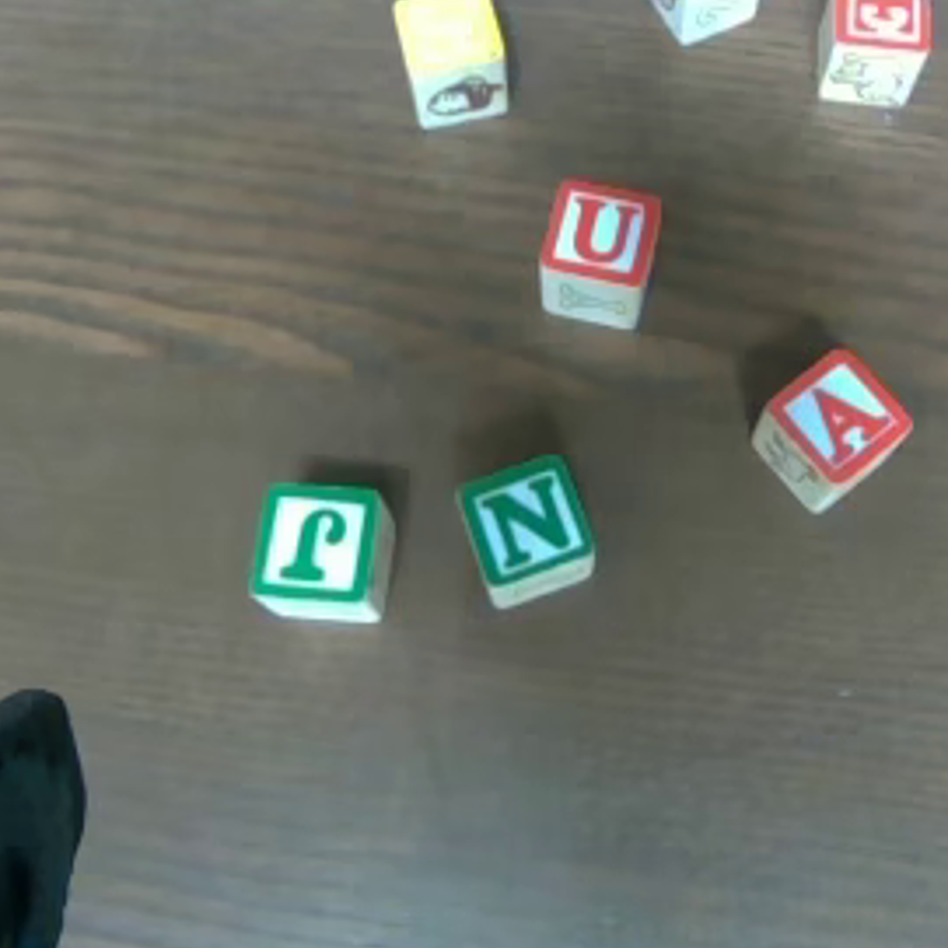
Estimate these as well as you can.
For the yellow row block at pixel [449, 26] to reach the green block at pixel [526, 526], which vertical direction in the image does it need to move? down
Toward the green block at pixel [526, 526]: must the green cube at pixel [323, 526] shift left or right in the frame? right
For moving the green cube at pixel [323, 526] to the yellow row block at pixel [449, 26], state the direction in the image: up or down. up
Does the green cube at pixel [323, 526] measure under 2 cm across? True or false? false
